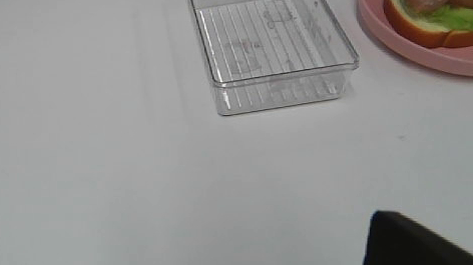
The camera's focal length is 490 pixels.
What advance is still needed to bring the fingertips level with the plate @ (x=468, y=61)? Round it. Looks like 35cm.
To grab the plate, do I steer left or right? Confirmed: right.
